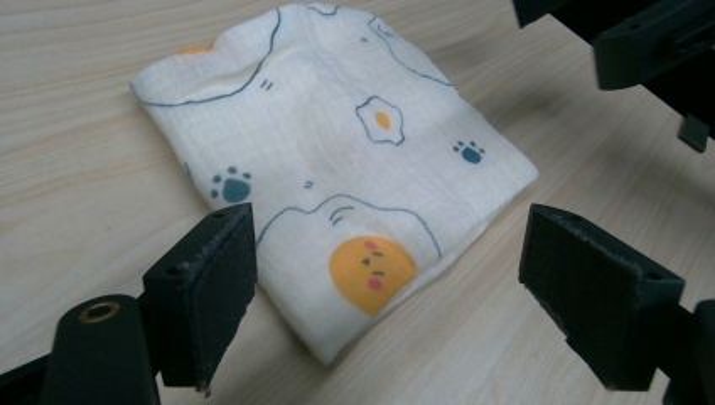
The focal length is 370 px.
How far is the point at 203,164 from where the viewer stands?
5.54 inches

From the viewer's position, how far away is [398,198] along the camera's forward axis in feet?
0.522

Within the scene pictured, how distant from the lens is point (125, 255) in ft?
0.428

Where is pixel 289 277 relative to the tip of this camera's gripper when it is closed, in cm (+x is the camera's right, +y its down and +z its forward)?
(-3.5, 2.0, 1.8)

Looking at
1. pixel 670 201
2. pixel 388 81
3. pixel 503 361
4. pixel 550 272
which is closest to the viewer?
pixel 550 272

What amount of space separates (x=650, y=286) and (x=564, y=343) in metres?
0.122

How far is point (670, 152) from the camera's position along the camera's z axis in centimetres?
27.6

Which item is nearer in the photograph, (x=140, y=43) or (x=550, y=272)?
(x=550, y=272)

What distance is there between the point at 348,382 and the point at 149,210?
99 mm

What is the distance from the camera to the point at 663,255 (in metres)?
0.214

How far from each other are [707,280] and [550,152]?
4.51 inches

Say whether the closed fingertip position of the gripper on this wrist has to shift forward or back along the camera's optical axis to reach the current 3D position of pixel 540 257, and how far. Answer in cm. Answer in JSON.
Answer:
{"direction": "back", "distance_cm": 2.6}

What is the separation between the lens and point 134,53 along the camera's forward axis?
0.180m

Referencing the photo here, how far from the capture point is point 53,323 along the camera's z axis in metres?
0.114

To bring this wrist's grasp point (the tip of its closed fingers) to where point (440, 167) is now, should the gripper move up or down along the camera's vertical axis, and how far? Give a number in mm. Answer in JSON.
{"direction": "up", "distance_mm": 23}

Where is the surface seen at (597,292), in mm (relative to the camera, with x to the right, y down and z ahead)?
(47, 18, 70)

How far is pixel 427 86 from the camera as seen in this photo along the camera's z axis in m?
0.201

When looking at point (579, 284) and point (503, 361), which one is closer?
point (579, 284)

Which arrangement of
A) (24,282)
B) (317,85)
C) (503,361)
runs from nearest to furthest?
(24,282) < (503,361) < (317,85)

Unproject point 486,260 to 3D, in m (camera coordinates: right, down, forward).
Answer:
(0.063, 0.028, 0.175)

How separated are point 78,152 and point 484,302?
0.596 ft

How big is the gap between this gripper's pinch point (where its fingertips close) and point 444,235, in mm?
52

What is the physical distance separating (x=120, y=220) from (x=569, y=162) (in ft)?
0.815

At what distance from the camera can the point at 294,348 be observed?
13.1cm

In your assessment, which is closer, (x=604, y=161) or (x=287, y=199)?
(x=287, y=199)

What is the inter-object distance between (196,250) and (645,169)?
0.301 meters

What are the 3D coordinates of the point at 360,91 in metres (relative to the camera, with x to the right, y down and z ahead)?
(0.002, -0.055, 0.182)
